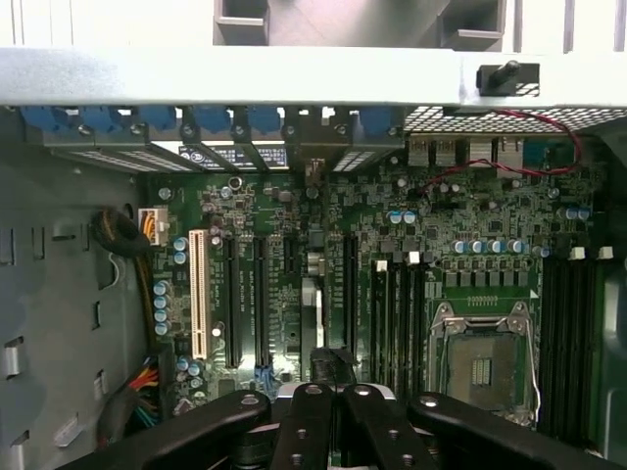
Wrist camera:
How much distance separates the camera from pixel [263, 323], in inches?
10.5 in
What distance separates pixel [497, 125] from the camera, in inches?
8.4 in
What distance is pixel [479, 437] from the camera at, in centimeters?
8.7 cm
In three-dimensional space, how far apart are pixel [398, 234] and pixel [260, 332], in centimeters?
11.7 cm
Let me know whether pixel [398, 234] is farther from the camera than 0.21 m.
yes
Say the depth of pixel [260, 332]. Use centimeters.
26.7 cm
